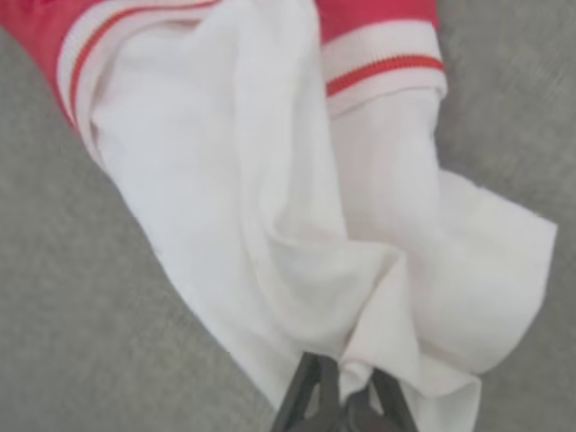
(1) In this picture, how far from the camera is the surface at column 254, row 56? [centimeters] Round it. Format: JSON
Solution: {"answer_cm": 10}
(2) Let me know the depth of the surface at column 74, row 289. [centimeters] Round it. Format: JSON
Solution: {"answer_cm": 17}
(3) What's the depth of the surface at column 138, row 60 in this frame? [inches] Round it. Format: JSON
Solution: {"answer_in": 4}
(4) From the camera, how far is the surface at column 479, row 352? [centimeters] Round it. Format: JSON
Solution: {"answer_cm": 10}
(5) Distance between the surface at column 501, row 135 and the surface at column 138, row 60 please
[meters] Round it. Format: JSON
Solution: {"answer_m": 0.09}
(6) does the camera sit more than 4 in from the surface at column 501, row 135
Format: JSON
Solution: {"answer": true}
